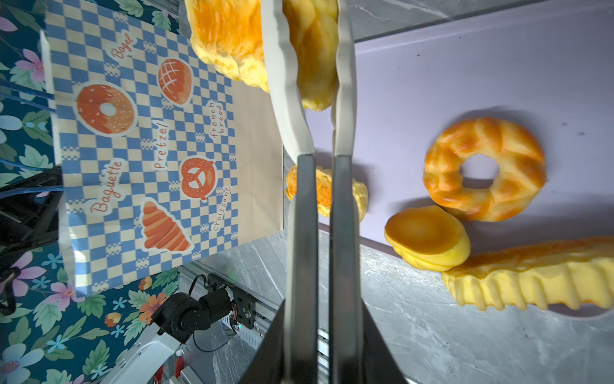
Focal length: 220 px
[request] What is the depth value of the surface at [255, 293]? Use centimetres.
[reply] 49.8 centimetres or so.
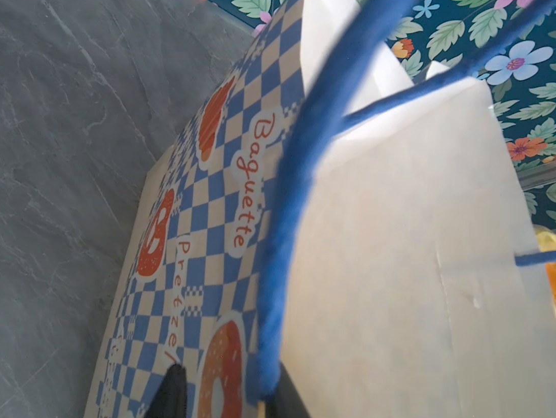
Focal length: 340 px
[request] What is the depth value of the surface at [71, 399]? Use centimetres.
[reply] 27.4 centimetres or so.
